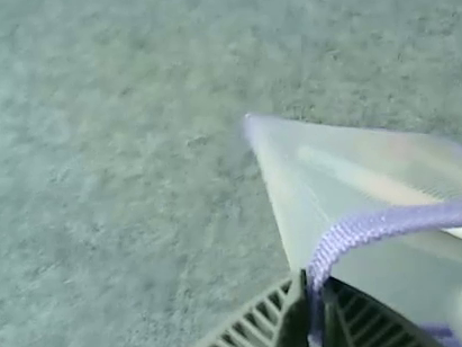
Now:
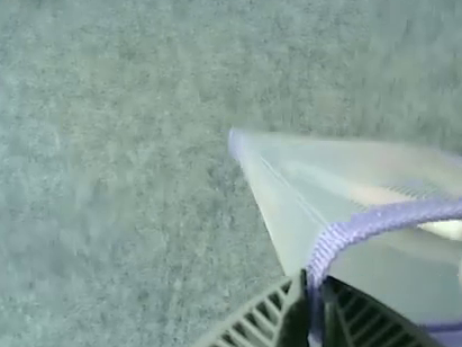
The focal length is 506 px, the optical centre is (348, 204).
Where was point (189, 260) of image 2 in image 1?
[197, 251]
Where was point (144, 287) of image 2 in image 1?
[151, 277]
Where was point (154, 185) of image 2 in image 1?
[162, 175]
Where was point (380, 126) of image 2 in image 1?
[392, 119]
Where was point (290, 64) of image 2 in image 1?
[302, 55]
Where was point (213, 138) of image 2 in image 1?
[222, 128]
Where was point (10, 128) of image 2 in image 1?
[19, 115]
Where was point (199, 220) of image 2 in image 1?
[208, 210]
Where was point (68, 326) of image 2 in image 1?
[73, 315]
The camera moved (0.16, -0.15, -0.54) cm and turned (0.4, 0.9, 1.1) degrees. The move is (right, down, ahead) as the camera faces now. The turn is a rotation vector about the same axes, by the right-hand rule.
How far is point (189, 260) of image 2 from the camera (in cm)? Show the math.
Match in image 1: (197, 251)
Lens distortion: small
Corrected for the turn = (197, 251) rotated by (-0.4, -0.9, -1.1) degrees = (189, 258)
Disparity in y = 258 − 260 = -2 px, too small to triangulate
Estimated depth ≈ 30.3 cm
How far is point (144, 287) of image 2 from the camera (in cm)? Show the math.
Match in image 1: (151, 277)
Lens distortion: small
Corrected for the turn = (151, 277) rotated by (-0.4, -0.9, -1.1) degrees = (143, 285)
Disparity in y = 285 − 287 = -2 px, too small to triangulate
Estimated depth ≈ 29.5 cm
